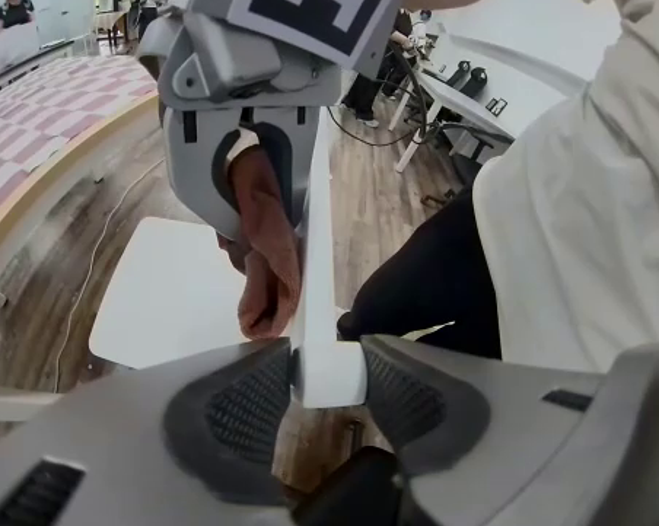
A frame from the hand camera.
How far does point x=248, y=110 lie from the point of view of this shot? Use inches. 3.9 inches.
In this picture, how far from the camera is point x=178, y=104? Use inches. 2.6 inches.
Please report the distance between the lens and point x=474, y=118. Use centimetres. 129.1 centimetres.
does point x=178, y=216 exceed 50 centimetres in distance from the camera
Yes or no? Yes.
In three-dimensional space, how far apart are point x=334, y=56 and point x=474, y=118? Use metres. 1.922 metres.
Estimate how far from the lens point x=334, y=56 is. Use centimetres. 6.9 centimetres.
